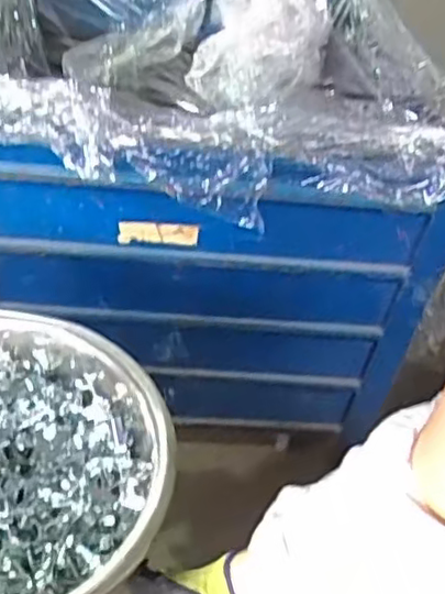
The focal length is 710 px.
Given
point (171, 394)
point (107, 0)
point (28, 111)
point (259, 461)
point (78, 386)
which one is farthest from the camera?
point (107, 0)

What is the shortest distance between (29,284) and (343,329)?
562 millimetres

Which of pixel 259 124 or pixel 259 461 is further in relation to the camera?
pixel 259 461

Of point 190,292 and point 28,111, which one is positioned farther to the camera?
point 190,292

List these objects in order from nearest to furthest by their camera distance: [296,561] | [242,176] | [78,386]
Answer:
[296,561], [78,386], [242,176]

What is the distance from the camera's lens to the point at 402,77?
57.73 inches

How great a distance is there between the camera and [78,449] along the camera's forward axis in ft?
2.21

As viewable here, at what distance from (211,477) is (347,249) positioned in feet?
1.99

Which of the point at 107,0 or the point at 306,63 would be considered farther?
the point at 107,0

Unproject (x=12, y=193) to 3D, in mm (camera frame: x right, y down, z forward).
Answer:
(-309, -152, 1036)

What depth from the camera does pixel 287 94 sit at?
1563 millimetres

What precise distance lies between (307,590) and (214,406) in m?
0.90

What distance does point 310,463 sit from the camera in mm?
1561

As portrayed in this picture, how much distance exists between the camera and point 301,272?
1.20 m

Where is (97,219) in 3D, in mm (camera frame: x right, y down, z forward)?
(-194, -119, 1096)

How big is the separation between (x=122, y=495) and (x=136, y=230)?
1.809ft

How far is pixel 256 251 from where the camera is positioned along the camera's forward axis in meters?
1.16

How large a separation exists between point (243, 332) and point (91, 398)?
577 millimetres

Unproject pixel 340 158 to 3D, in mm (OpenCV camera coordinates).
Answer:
(171, -201, 1086)

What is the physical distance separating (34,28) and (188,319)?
35.12 inches

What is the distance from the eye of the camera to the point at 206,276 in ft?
3.91

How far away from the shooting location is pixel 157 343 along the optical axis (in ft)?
4.15

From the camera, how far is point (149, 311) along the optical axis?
122.0cm
